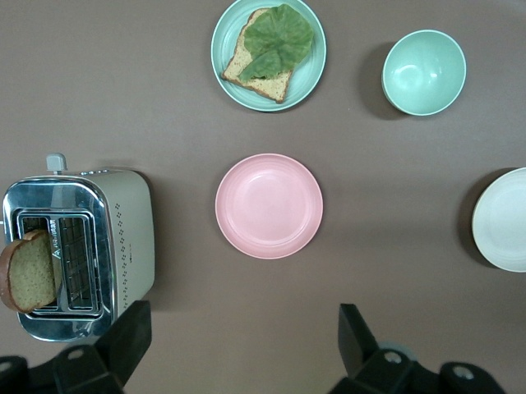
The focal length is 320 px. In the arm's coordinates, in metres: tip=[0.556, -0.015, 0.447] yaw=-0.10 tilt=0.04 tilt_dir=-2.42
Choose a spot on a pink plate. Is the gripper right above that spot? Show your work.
Pink plate: at (269, 201)
Where the gripper would land: (266, 206)
Gap right in the image ≈ 0.004 m
Gap up in the image ≈ 0.008 m
Image right, in the arm's axes = (cos(yaw), sin(yaw)) = (cos(-0.10), sin(-0.10)) = (0.995, -0.100)
Image up, in the arm's axes = (-sin(yaw), cos(yaw)) = (0.100, 0.995)
Move = gap right × image right + gap up × image up = 0.004 × (0.995, -0.100) + 0.008 × (0.100, 0.995) = (0.005, 0.008) m
New position = tip + move = (0.556, -0.015) + (0.005, 0.008) = (0.561, -0.007) m
Distance to move = √(0.005² + 0.008²) = 0.009 m
Lined up (within 0.02 m)? 0.009 < 0.02, so yes
